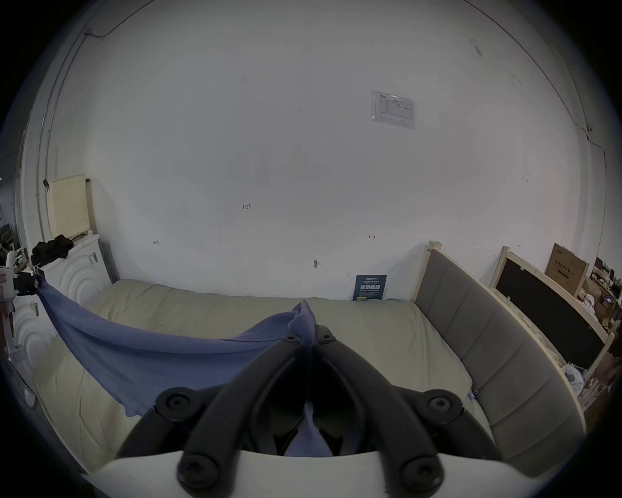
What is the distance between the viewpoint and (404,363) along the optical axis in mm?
545

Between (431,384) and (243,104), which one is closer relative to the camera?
(431,384)

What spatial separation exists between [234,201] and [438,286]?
1.039 meters

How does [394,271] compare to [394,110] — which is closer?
[394,110]

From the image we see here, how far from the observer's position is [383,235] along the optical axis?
89.0 centimetres

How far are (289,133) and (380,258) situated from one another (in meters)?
0.749

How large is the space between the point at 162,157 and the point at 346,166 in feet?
3.180

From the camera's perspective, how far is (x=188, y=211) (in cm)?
83.5

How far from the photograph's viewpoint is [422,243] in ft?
2.966

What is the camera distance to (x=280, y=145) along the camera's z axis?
73.6 cm

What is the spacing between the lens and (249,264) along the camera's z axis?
3.089ft

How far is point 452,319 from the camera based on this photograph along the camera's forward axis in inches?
23.18

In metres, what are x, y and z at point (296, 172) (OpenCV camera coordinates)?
(-0.064, -0.339, 0.782)

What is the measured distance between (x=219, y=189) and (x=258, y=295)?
0.606 metres

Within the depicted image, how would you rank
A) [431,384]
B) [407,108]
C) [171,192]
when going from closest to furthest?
[431,384]
[407,108]
[171,192]

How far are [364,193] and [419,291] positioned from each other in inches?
23.20

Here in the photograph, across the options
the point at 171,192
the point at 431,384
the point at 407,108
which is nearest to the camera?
the point at 431,384

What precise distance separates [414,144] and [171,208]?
129.8cm

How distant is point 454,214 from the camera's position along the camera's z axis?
2.755 feet

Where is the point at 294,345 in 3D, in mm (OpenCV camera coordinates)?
(-9, 48, 86)

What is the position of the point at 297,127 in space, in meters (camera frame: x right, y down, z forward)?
(-0.060, -0.531, 0.707)

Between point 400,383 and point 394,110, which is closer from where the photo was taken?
point 400,383

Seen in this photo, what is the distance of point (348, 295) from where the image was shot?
3.328 ft
